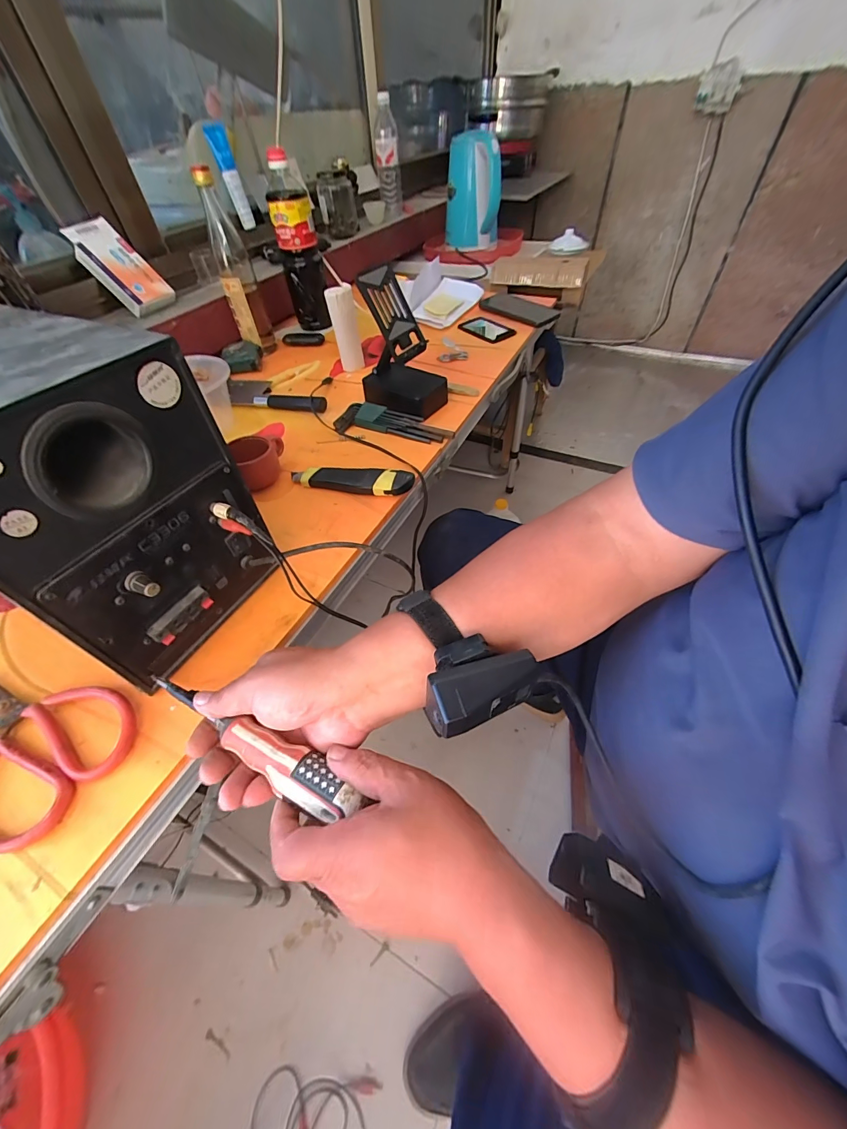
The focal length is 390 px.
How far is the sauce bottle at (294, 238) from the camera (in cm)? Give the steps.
Edge pixels: (277, 144), (314, 331)
Physical span parallel to the image plane ~ 36.7 cm
Span in pixels = sqrt((314 - 277)**2 + (331 - 144)**2) = 191 px
Distance = focal length * physical span / span in pixels = 390 * 36.7 / 191 = 74.9 cm
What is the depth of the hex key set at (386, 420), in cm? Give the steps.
Edge pixels: (334, 421), (453, 433)
Physical span parallel to the image plane ~ 17.5 cm
Span in pixels = sqrt((453 - 334)**2 + (433 - 421)**2) = 120 px
Distance = focal length * physical span / span in pixels = 390 * 17.5 / 120 = 56.9 cm
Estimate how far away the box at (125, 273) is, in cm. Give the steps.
Edge pixels: (75, 224), (160, 309)
Physical span parallel to the image plane ~ 19.8 cm
Span in pixels = sqrt((160 - 75)**2 + (309 - 224)**2) = 120 px
Distance = focal length * physical span / span in pixels = 390 * 19.8 / 120 = 64.3 cm
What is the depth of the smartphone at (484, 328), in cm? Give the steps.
Edge pixels: (458, 327), (516, 333)
Physical span parallel to the image plane ~ 11.4 cm
Span in pixels = sqrt((516 - 458)**2 + (333 - 327)**2) = 58 px
Distance = focal length * physical span / span in pixels = 390 * 11.4 / 58 = 76.7 cm
